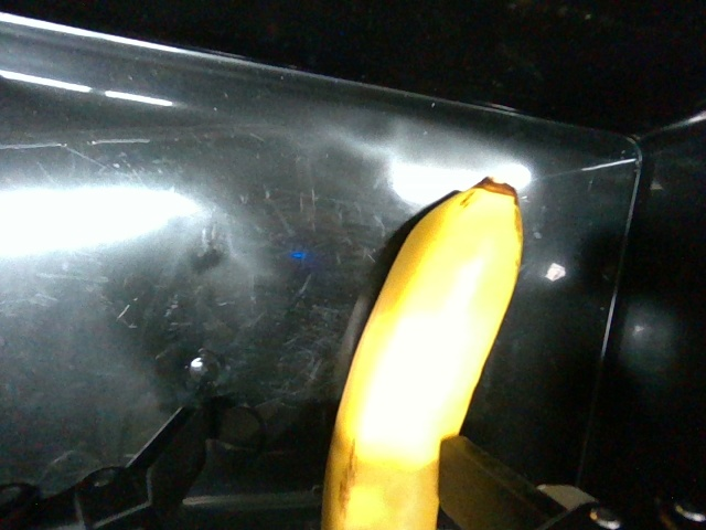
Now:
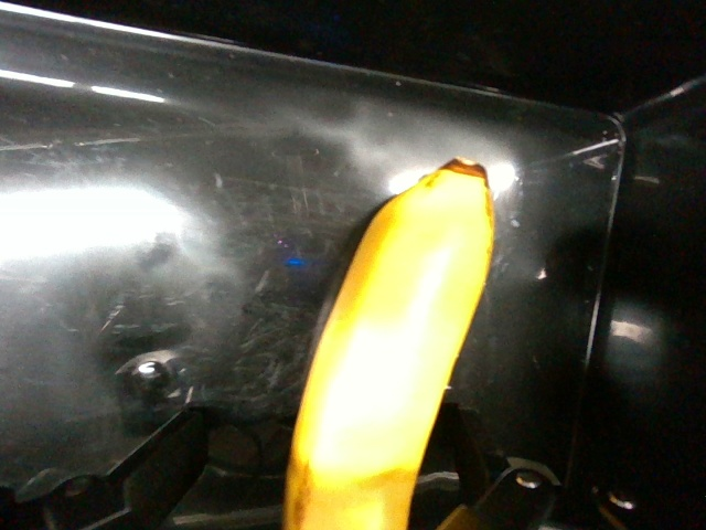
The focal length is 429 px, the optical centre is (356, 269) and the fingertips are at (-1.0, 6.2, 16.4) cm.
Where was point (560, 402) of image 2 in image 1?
[576, 401]
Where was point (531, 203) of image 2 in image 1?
[552, 216]
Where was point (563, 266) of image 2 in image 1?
[580, 274]
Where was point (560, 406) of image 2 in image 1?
[576, 405]
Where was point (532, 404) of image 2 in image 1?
[549, 403]
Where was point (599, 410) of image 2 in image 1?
[612, 409]
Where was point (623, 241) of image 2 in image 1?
[638, 251]
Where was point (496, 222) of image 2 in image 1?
[523, 236]
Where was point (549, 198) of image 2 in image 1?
[569, 210]
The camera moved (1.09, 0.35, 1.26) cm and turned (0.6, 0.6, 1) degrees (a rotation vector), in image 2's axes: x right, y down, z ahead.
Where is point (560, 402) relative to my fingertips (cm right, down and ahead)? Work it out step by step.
In image 1: (576, 401)
Lens distortion: small
With the camera's turn undone = (576, 401) rotated by (-0.6, -0.6, -1) degrees = (573, 401)
Parallax in x = 573 - 560 = 13 px
Pixels from centre = 573 - 356 = 217 px
Depth = (focal length * move right - pixels from centre * move ahead) / parallax = (429 * 1.09 - 217 * 1.26) / 13 = (467.61 - 273.42) / 13 = 194.19 / 13 = 14.9 cm
Right of the camera = (x - centre x) * depth / focal length = (560 - 356) * 14.9 / 429 = 7.1 cm
Down from the camera = (y - centre y) * depth / focal length = (402 - 269) * 14.9 / 429 = 4.6 cm
Offset = (right, down, depth) - fingertips = (7.1, 4.6, 14.9) - (-1.0, 6.2, 16.4) = (8.1, -1.6, -1.5) cm
Would closing now pinch that exact spot? no
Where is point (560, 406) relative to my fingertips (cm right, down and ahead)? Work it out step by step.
In image 1: (576, 405)
Lens distortion: small
With the camera's turn undone = (576, 405) rotated by (-0.6, -0.6, -1) degrees = (573, 405)
Parallax in x = 573 - 560 = 13 px
Pixels from centre = 573 - 356 = 217 px
Depth = (focal length * move right - pixels from centre * move ahead) / parallax = (429 * 1.09 - 217 * 1.26) / 13 = (467.61 - 273.42) / 13 = 194.19 / 13 = 14.9 cm
Right of the camera = (x - centre x) * depth / focal length = (560 - 356) * 14.9 / 429 = 7.1 cm
Down from the camera = (y - centre y) * depth / focal length = (406 - 269) * 14.9 / 429 = 4.8 cm
Offset = (right, down, depth) - fingertips = (7.1, 4.8, 14.9) - (-1.0, 6.2, 16.4) = (8.1, -1.4, -1.5) cm
Would closing now pinch that exact spot? no
